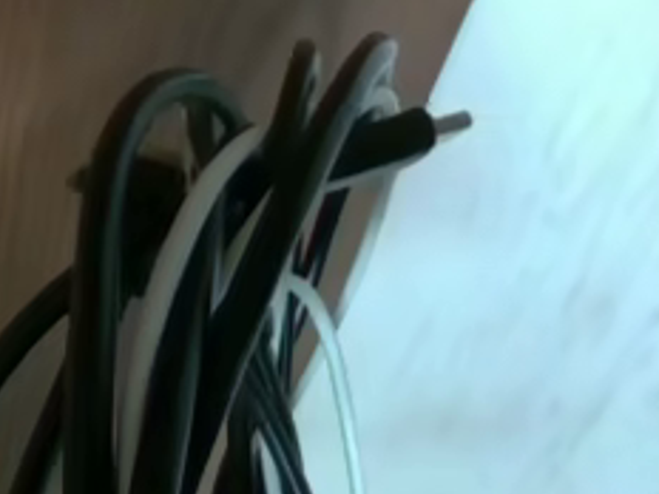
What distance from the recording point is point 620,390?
428 millimetres

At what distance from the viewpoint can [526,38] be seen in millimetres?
428

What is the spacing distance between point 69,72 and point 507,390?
0.880 ft

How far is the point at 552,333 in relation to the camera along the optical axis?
17.52 inches

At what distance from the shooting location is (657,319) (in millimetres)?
411

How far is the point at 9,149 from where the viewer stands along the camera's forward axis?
30.1 centimetres

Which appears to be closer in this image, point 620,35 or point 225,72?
point 225,72

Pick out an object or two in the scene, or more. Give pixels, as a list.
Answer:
- black cable (95, 347)

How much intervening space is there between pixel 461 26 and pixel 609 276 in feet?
0.415

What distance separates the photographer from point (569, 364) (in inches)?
17.41

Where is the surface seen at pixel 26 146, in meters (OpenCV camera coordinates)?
(-0.103, -0.035, 0.305)

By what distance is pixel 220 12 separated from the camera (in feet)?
1.091

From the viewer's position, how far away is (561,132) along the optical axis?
1.392 ft

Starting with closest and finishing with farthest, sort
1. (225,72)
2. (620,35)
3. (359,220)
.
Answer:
(225,72) → (620,35) → (359,220)

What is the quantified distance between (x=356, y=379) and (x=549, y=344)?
0.405ft

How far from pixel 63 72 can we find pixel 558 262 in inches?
9.38

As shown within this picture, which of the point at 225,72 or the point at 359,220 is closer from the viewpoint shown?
the point at 225,72

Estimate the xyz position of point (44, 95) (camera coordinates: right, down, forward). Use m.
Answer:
(-0.094, -0.051, 0.297)
